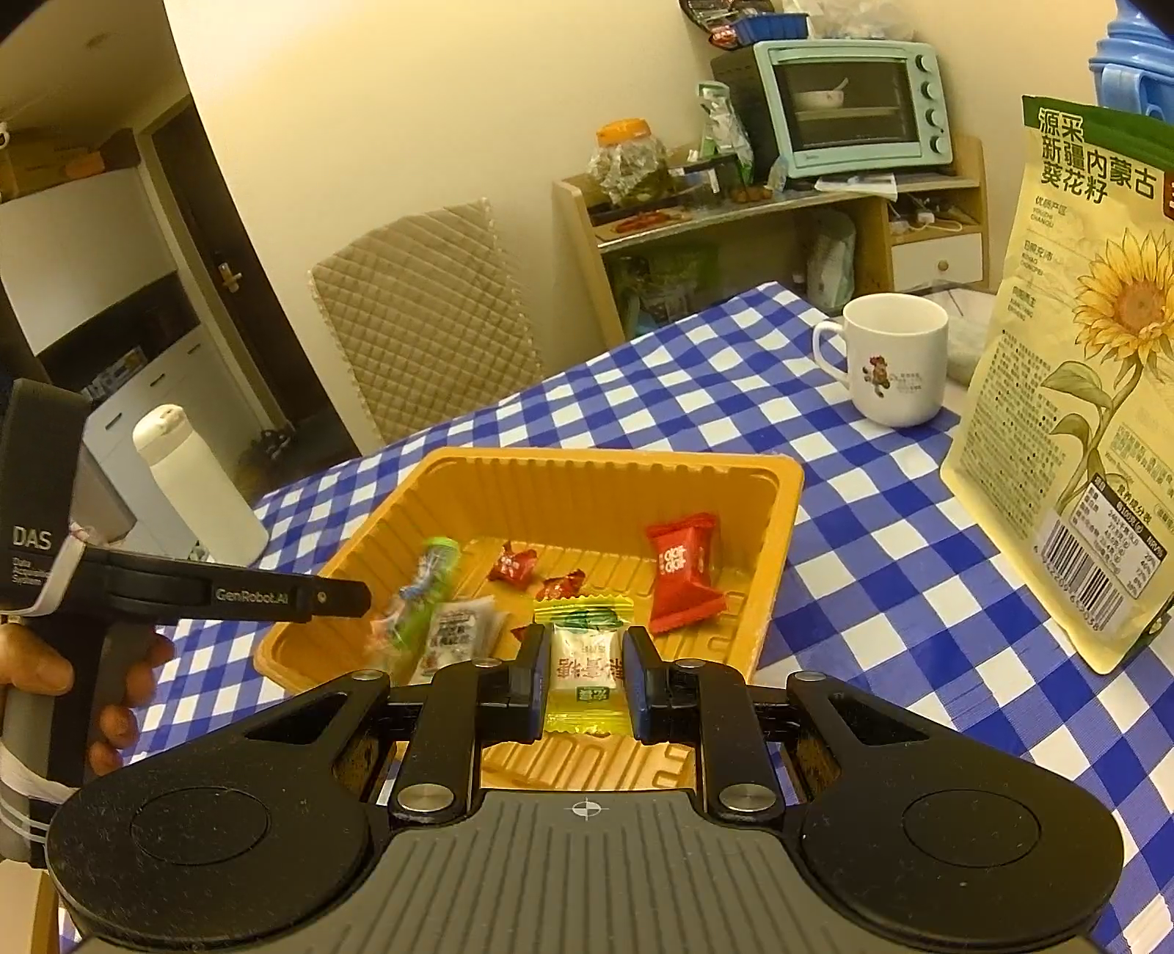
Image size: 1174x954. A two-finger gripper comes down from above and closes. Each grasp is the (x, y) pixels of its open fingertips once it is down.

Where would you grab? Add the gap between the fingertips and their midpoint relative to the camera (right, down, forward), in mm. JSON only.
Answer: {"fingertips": [[489, 550], [558, 582]], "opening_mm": 71, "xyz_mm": [-44, 39, 372]}

